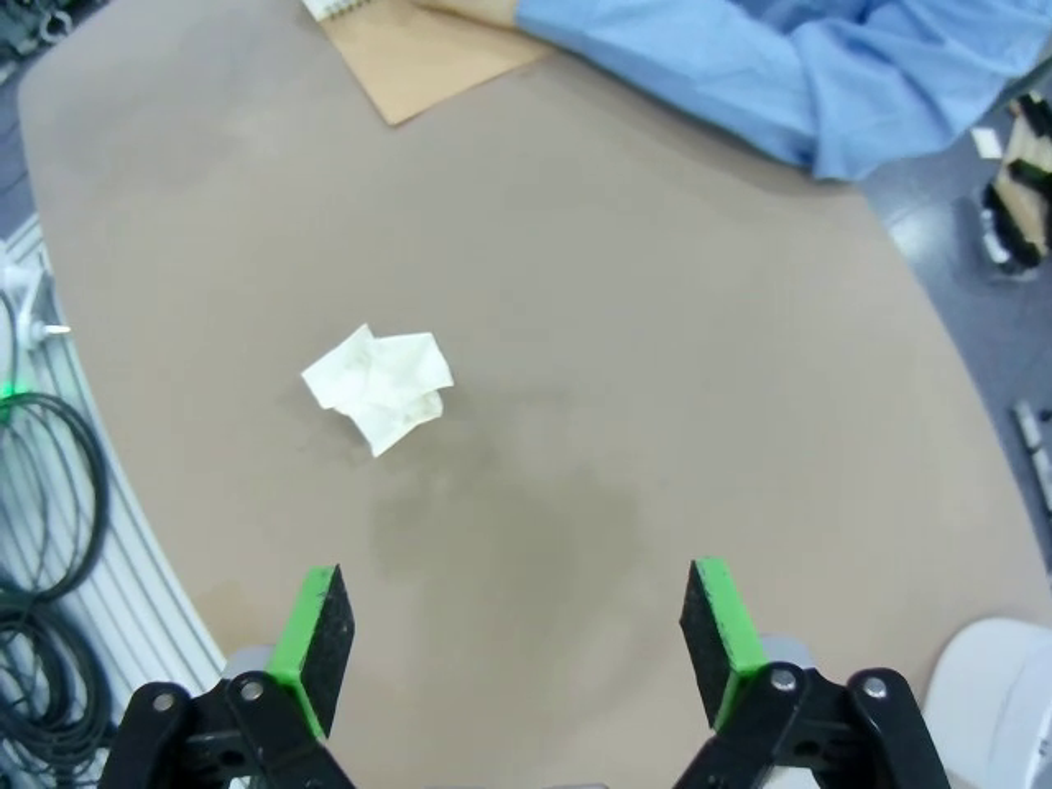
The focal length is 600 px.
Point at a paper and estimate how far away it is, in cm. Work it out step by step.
Location: (382, 382)
Edge pixels: (345, 413), (436, 343)
Span in the image = sqrt((436 - 345)^2 + (413 - 343)^2) = 115 px
True span ≈ 7.0 cm
Distance from the camera = focal length * true span / span in the image = 600 * 7.0 / 115 = 36.5 cm
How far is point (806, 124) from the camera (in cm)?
33.9
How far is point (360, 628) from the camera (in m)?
0.360
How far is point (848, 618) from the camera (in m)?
0.374
